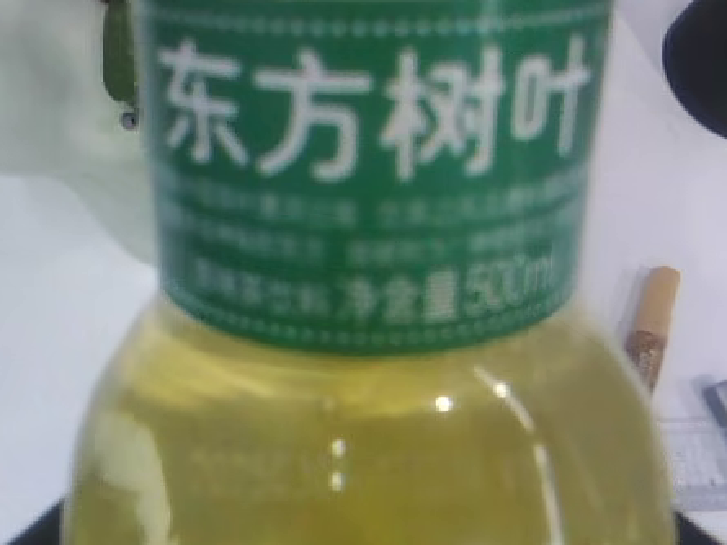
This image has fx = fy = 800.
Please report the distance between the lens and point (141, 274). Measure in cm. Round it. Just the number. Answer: 30
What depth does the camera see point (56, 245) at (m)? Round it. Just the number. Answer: 0.30
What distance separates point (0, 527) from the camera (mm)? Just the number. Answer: 264
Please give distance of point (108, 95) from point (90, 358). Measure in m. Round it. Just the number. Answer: 0.10
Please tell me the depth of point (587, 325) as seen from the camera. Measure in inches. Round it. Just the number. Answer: 13
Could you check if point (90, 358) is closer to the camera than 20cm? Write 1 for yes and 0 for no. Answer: 0
